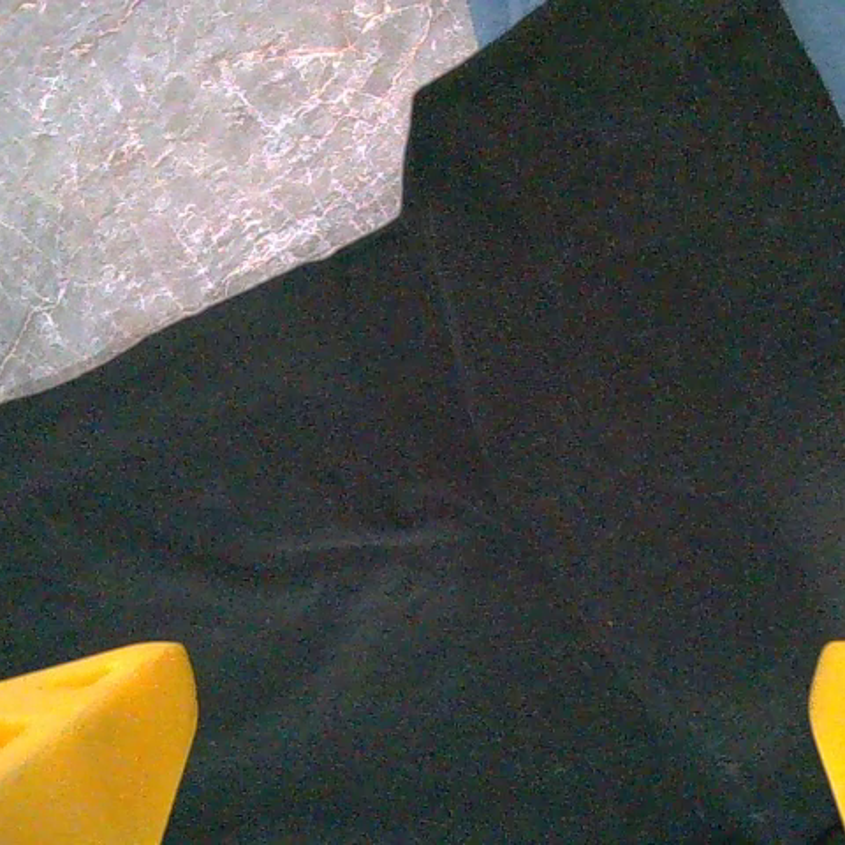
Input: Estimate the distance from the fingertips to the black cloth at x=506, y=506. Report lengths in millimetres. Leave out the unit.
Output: 143
